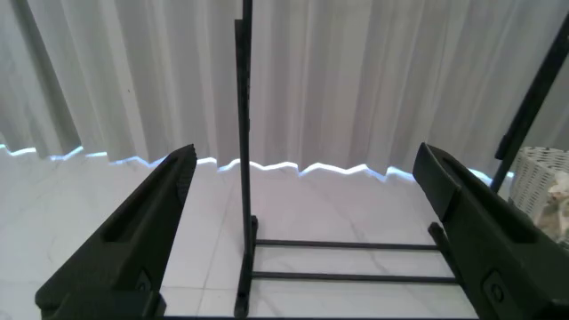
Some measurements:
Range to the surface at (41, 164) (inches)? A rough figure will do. 54 in.
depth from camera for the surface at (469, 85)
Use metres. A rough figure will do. 1.33 m.
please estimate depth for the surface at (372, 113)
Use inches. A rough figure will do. 56 in.
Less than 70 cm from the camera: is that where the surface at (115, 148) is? Nope.
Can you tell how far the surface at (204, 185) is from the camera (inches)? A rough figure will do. 52 in.
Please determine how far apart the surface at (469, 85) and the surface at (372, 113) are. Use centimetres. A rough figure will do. 45 cm.
